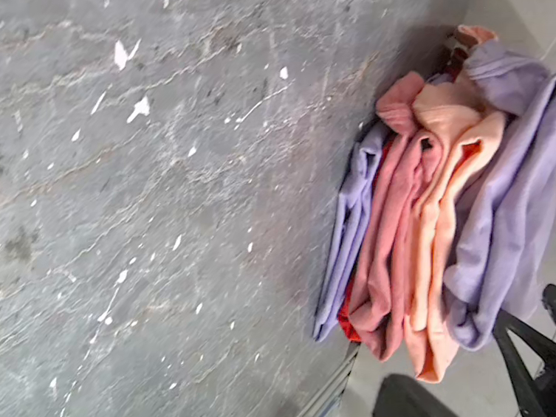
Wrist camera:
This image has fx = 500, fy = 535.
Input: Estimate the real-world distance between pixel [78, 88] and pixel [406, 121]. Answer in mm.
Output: 311
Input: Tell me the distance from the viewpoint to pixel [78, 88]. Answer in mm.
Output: 146
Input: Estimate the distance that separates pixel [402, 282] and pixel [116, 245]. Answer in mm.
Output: 312
